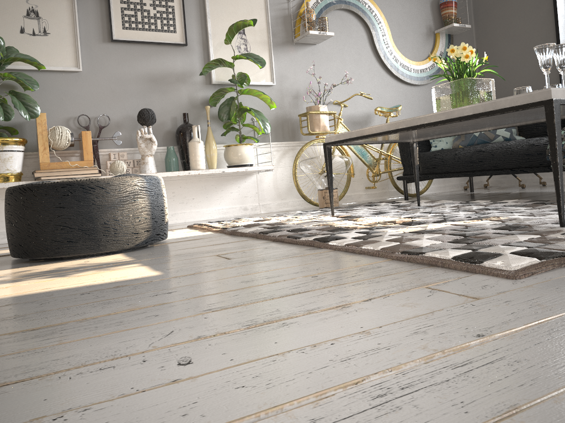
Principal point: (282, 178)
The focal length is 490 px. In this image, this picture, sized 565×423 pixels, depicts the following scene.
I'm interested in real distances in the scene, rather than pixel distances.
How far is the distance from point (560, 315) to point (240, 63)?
141 inches

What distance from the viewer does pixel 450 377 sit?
2.01 feet

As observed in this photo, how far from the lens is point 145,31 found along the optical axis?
3.72 metres

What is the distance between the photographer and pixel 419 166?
13.2ft

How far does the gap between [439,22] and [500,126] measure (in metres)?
2.98

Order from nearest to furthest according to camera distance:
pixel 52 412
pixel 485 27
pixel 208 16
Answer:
pixel 52 412
pixel 208 16
pixel 485 27

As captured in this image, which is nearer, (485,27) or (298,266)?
(298,266)

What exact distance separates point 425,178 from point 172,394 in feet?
11.8

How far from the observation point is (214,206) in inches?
155

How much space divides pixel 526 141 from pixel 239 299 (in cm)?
281

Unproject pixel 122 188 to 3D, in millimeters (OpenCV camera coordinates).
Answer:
(-703, 43, 2141)

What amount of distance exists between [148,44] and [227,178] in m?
1.21

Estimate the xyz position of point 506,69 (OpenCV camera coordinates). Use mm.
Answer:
(2363, -1151, 5144)

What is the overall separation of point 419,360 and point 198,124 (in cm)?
343

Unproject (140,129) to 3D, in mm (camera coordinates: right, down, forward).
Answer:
(-1014, -347, 3484)

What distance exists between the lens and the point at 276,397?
585mm

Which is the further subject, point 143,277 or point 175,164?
point 175,164

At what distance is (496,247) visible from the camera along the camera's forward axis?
1.35 m

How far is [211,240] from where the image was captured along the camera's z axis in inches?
92.6

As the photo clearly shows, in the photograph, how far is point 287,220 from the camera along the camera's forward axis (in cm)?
301

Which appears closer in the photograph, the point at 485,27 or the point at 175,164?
the point at 175,164

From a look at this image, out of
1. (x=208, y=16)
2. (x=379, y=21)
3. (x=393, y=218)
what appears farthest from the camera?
(x=379, y=21)

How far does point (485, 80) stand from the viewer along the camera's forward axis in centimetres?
240
